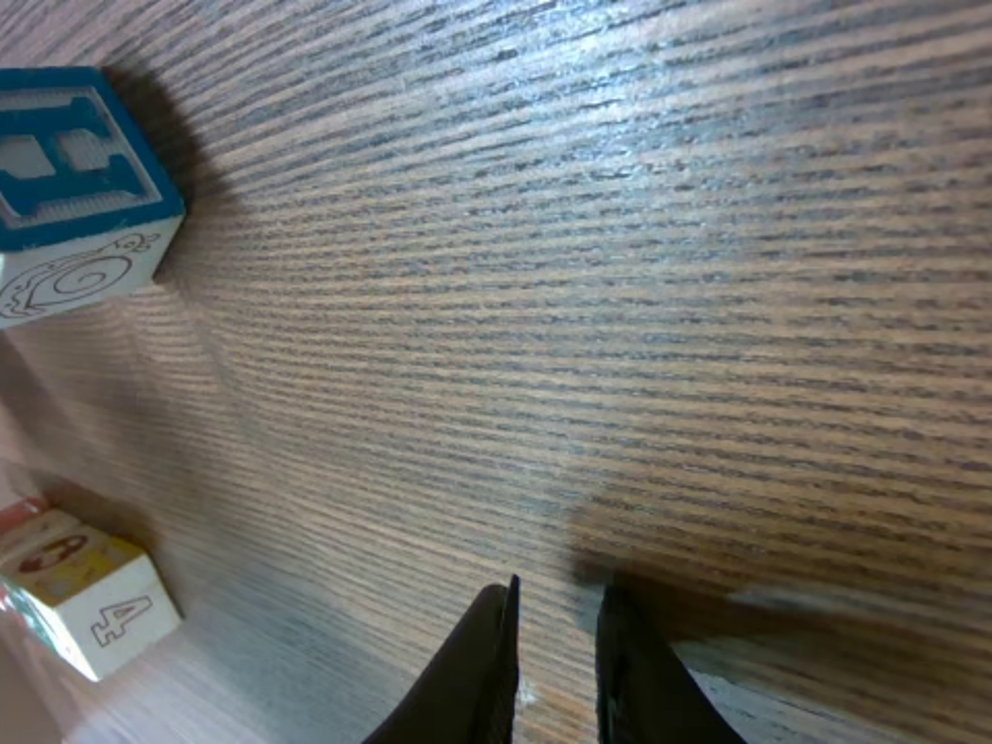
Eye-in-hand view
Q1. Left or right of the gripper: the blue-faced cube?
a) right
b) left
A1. b

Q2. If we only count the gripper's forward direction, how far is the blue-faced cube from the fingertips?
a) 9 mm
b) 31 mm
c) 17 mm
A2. b

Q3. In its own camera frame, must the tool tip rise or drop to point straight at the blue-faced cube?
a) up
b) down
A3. a

